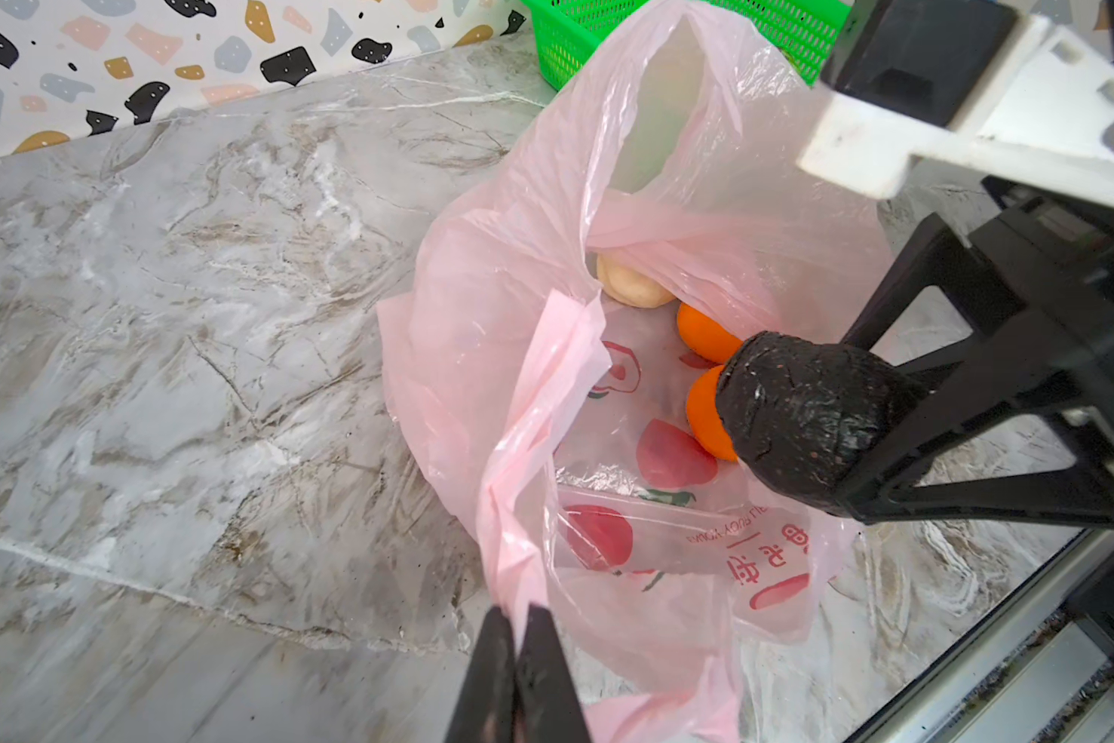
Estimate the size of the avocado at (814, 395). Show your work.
Real size ≈ 5.7 cm
Opposite edges: (763, 482), (846, 344)
Size in pixels = √((846 − 763)² + (482 − 344)²) = 161 px
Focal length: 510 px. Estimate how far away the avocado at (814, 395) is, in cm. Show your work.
Depth = focal length × real size / size in pixels = 510 × 5.7 / 161 = 18.1 cm
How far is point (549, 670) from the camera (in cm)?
7.6
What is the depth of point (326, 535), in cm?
31.8
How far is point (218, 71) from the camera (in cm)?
56.0
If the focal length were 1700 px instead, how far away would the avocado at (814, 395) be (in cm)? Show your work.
Depth = focal length × real size / size in pixels = 1700 × 5.7 / 161 = 60.2 cm
